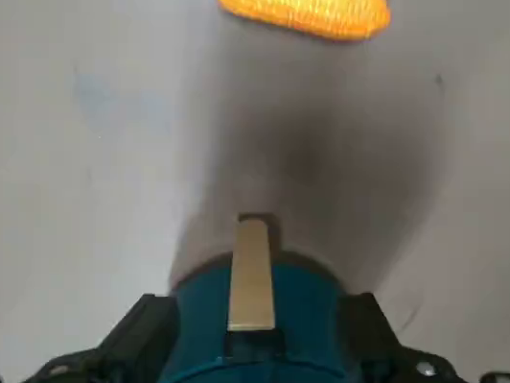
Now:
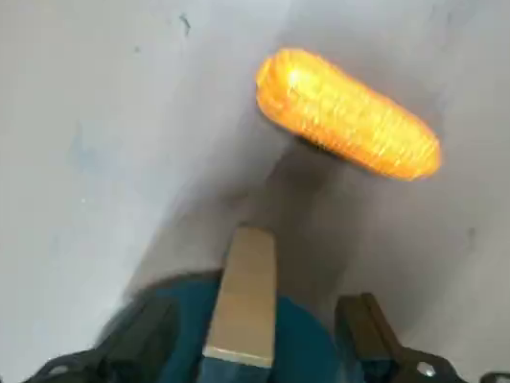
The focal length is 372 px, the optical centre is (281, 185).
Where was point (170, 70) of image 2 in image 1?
out of view
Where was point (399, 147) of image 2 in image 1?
[347, 5]
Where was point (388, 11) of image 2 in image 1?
out of view
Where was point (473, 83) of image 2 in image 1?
out of view
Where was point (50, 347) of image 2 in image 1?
[113, 272]
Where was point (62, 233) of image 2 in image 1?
[93, 169]
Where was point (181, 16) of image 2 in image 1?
out of view
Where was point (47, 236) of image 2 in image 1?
[82, 175]
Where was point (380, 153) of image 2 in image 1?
[331, 15]
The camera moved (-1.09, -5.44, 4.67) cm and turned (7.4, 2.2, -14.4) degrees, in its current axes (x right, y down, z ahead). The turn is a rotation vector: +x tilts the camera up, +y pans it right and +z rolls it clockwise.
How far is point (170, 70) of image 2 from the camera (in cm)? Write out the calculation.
In image 1: out of view, so can't triangulate
Estimated depth: about 24.7 cm
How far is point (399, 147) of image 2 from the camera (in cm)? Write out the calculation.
In image 1: (347, 5)
Lens distortion: small
Without the rotation = (347, 5) rotated by (-7.4, -2.2, 14.4) degrees = (364, 80)
Parallax in y = 80 - 147 = -67 px
Pixels from centre = 80 - 185 = -105 px
Depth = (focal length * move down - pixels from centre * move ahead) / parallax = (372 * (-5.44) - (-105) * 4.67) / (-67) = (-2023.68 - (-490.35)) / (-67) = -1533.33 / (-67) = 22.9 cm
